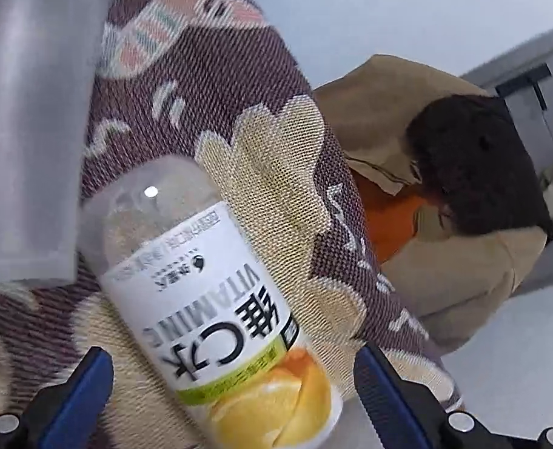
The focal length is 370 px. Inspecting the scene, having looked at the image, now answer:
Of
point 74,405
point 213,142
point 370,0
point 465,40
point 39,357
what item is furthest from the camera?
point 370,0

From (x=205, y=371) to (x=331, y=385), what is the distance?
0.193 feet

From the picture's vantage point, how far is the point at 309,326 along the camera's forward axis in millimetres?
230

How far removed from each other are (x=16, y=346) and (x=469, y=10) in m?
1.512

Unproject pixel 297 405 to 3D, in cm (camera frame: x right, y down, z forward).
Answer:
(0.9, 6.9, 13.1)

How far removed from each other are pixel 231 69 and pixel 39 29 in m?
0.156

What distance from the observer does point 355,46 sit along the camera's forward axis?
137.3 cm

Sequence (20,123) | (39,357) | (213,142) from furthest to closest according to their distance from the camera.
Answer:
1. (213,142)
2. (39,357)
3. (20,123)

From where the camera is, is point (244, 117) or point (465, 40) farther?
point (465, 40)

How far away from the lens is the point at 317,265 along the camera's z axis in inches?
9.57

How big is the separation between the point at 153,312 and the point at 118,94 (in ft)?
0.465

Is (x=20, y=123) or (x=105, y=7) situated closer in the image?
(x=20, y=123)

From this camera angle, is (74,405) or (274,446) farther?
(274,446)

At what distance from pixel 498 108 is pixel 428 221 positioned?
29.5 centimetres

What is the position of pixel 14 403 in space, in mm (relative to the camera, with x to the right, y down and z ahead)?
(-101, 70, 106)

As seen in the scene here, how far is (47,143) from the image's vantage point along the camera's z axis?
0.328 ft

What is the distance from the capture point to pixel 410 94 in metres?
0.704

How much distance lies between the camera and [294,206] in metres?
0.244

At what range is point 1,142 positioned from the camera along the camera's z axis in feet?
0.290

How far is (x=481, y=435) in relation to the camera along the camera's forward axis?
0.065 meters

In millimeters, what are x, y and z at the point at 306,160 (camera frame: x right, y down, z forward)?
(21, -45, 257)

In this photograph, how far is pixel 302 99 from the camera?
262mm

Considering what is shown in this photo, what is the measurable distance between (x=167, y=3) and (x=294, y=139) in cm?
14.2
